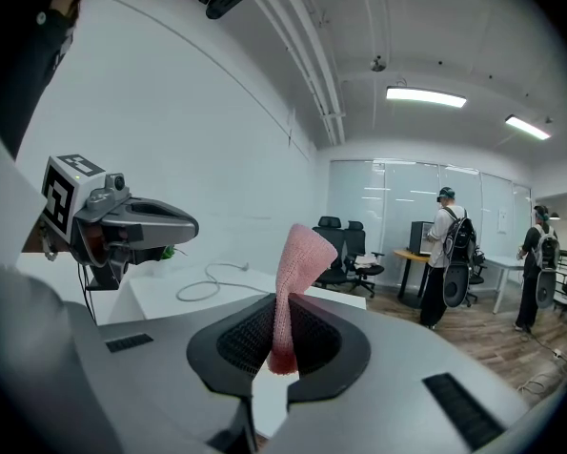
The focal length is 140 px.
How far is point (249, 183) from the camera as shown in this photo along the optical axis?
46.95 inches

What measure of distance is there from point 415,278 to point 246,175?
128.34 inches

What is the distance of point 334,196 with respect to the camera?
9.056 feet

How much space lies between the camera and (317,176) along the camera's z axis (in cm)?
284.5

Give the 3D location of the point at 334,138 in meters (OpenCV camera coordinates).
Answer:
(1.005, -1.732, 2.468)

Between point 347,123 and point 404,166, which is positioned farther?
point 347,123

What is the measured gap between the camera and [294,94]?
5.676 feet

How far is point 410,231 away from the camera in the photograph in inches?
84.63

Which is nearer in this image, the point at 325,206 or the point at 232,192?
the point at 232,192

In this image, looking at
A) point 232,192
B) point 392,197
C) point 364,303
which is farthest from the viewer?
point 392,197

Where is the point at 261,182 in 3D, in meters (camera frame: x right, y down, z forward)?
(-0.211, -0.423, 1.338)

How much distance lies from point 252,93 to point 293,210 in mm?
1479

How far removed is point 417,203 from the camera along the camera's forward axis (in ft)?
6.782

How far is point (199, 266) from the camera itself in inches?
31.22

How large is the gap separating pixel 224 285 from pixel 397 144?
138.73 inches

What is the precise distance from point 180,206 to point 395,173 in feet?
10.689

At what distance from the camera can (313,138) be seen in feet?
8.642

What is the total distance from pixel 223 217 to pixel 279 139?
3.790ft

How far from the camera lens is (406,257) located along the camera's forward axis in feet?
5.387

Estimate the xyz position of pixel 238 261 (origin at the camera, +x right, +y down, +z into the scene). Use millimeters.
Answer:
(-372, 290, 1161)

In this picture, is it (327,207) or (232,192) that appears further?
(327,207)

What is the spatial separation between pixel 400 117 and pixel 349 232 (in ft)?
8.809

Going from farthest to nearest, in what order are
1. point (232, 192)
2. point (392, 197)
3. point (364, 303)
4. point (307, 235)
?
point (392, 197) > point (232, 192) > point (364, 303) > point (307, 235)
